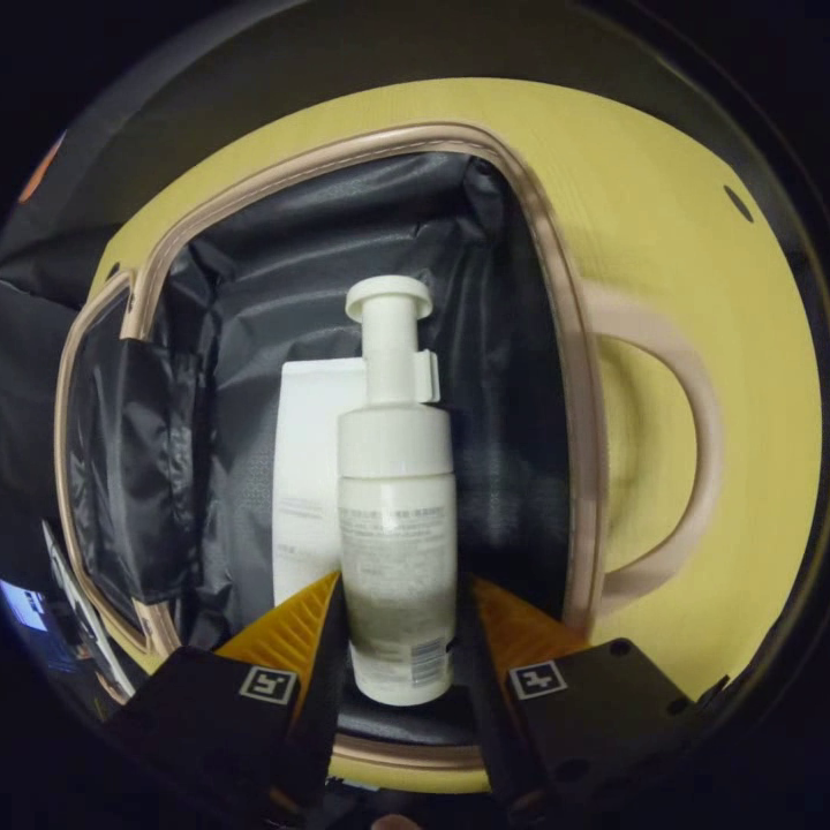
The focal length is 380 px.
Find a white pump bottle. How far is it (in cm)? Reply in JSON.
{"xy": [395, 485], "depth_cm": 11.3}
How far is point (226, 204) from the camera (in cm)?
17.5
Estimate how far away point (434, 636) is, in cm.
11.4
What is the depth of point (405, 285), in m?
0.13
